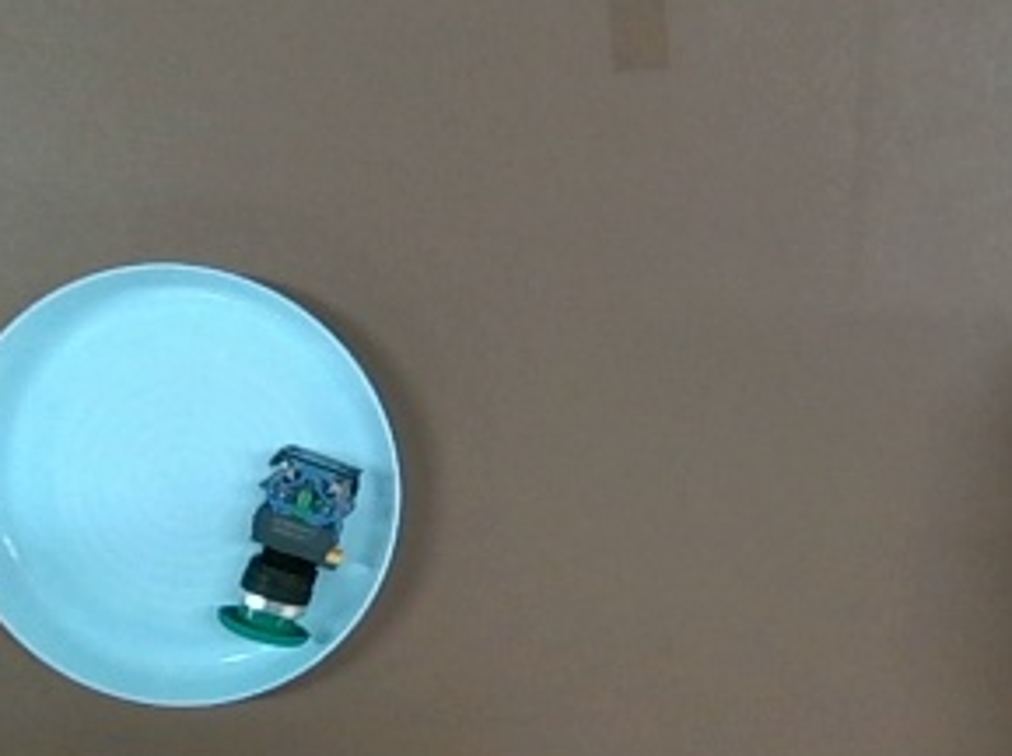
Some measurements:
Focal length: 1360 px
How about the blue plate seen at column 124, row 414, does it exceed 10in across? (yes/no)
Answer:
No
